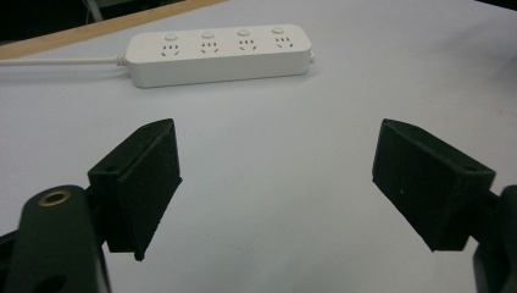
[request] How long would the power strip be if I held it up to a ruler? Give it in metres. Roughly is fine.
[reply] 0.20 meters
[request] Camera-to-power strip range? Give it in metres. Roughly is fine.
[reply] 0.28 meters
